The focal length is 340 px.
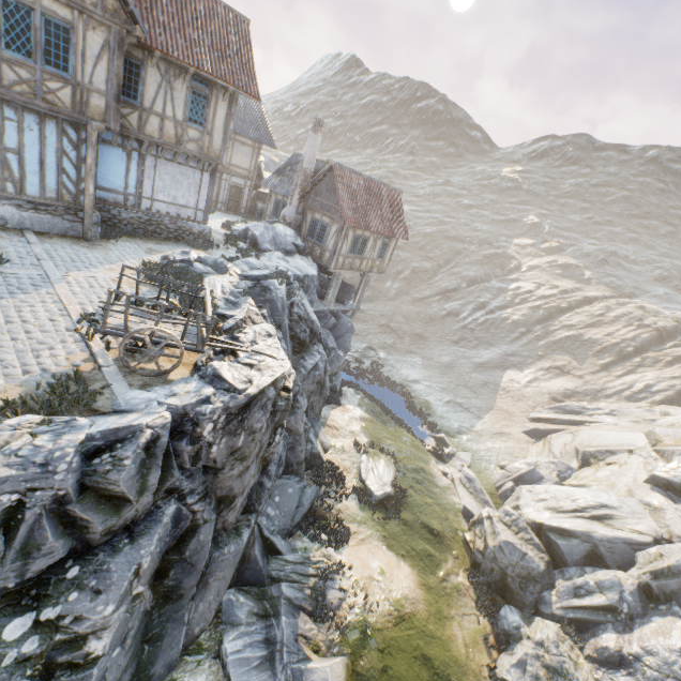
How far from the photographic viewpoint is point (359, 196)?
22.4m

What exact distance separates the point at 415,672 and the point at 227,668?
575 centimetres

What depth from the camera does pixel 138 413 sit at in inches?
247

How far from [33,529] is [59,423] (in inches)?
59.2

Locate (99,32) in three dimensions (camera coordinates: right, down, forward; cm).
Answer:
(-754, -961, 1072)

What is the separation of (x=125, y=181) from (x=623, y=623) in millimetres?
26369

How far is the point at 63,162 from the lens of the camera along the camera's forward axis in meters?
11.8

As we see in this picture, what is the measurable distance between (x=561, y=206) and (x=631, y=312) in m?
48.6

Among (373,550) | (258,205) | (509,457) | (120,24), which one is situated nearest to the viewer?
(120,24)

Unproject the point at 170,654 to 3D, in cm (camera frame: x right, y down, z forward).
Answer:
(-400, 741, 809)

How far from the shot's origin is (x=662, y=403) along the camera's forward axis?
30634 mm

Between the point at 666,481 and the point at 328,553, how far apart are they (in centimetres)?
1851

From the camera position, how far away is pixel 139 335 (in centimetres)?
714

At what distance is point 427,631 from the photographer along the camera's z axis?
11838 millimetres

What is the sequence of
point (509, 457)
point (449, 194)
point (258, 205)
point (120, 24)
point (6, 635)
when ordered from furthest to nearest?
point (449, 194) → point (258, 205) → point (509, 457) → point (120, 24) → point (6, 635)

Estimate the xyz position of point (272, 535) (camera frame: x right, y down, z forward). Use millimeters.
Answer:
(-2372, 6809, 11954)

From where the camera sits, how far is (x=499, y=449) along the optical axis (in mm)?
26622

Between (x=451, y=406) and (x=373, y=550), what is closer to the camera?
(x=373, y=550)

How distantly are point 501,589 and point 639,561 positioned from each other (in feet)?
18.7

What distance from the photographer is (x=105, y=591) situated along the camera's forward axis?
5.64 m

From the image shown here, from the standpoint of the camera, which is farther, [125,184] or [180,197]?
[180,197]

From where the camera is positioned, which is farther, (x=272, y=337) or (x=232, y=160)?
(x=232, y=160)

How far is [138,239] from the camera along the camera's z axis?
49.7ft
